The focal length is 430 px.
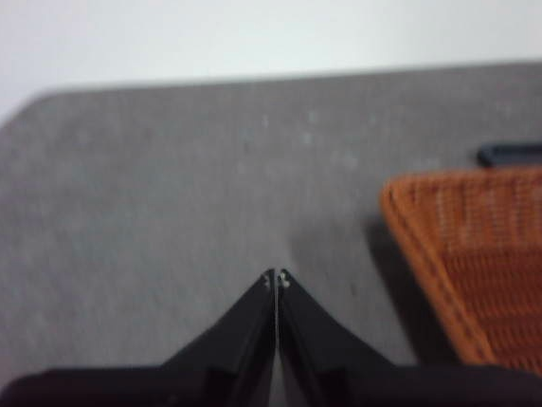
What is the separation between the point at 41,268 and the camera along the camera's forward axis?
34.5cm

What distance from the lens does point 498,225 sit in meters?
0.32

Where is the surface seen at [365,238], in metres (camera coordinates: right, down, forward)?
(0.079, 0.029, 0.360)

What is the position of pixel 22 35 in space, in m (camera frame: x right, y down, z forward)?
(-0.384, -0.260, 0.668)

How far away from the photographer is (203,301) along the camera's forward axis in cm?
30.7

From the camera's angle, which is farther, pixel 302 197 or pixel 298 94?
pixel 298 94

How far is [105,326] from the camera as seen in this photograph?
29.2 cm

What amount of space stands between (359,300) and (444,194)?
0.10m

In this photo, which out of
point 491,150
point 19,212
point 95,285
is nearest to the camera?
point 95,285

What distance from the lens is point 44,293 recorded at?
320mm

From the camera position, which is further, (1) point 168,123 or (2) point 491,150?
(1) point 168,123

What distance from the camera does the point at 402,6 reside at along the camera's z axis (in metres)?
0.71

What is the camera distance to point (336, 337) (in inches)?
3.53

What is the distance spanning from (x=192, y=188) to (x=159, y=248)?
0.09 m

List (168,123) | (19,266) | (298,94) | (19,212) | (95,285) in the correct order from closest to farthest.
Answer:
(95,285) < (19,266) < (19,212) < (168,123) < (298,94)

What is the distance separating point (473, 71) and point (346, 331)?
0.77 meters

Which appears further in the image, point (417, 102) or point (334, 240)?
point (417, 102)

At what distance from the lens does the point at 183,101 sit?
25.79 inches

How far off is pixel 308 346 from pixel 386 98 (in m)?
0.60

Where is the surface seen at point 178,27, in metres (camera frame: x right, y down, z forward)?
(-0.147, -0.280, 0.687)

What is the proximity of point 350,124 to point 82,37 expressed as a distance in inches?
17.54

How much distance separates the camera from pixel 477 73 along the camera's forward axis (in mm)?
724

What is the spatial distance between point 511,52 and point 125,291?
2.549ft
